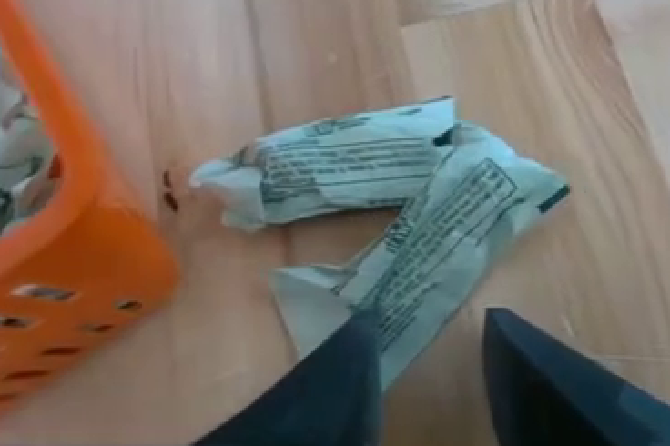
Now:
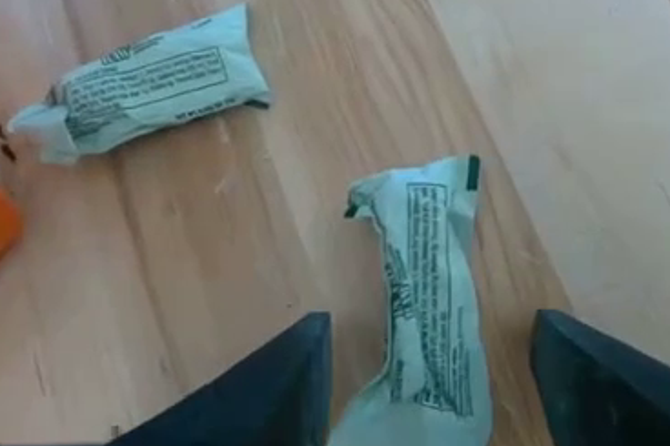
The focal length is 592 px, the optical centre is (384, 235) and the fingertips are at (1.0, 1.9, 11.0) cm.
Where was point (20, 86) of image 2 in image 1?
[196, 140]
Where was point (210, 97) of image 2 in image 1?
[408, 188]
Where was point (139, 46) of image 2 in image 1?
[344, 123]
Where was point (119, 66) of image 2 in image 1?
[321, 140]
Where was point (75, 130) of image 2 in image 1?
[264, 196]
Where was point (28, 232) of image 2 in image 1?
[178, 291]
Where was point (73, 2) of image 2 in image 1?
[265, 68]
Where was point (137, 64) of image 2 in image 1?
[340, 141]
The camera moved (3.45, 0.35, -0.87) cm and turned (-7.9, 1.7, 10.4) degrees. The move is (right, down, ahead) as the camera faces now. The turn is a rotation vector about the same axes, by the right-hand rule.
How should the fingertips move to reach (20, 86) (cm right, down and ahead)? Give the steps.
Match in image 1: (196, 140)
Lens distortion: small
Corrected for the turn = (196, 140) rotated by (7.9, -1.7, -10.4) degrees = (149, 92)
Disparity in x = 149 - 20 = 129 px
Pixels from centre = 149 - 384 = -235 px
Depth = (focal length * move right - pixels from centre * move ahead) / disparity = (592 * 3.45 - (-235) * (-0.87)) / 129 = (2042.4 - 204.45) / 129 = 1837.95 / 129 = 14.2 cm
Right of the camera = (x - centre x) * depth / focal length = (20 - 384) * 14.2 / 592 = -8.7 cm
Down from the camera = (y - centre y) * depth / focal length = (86 - 235) * 14.2 / 592 = -3.6 cm
Offset = (right, down, depth) - fingertips = (-8.7, -3.6, 14.2) - (1.0, 1.9, 11.0) = (-9.7, -5.5, 3.2) cm
Between the fingers? no
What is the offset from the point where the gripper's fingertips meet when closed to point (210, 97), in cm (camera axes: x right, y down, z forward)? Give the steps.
Match in image 1: (408, 188)
Lens distortion: small
Corrected for the turn = (408, 188) rotated by (7.9, -1.7, -10.4) degrees = (374, 103)
Disparity in x = 374 - 210 = 164 px
Pixels from centre = 374 - 384 = -10 px
Depth = (focal length * move right - pixels from centre * move ahead) / disparity = (592 * 3.45 - (-10) * (-0.87)) / 164 = (2042.4 - 8.7) / 164 = 2033.7 / 164 = 12.4 cm
Right of the camera = (x - centre x) * depth / focal length = (210 - 384) * 12.4 / 592 = -3.6 cm
Down from the camera = (y - centre y) * depth / focal length = (97 - 235) * 12.4 / 592 = -2.9 cm
Offset = (right, down, depth) - fingertips = (-3.6, -2.9, 12.4) - (1.0, 1.9, 11.0) = (-4.6, -4.8, 1.4) cm
Between the fingers? no
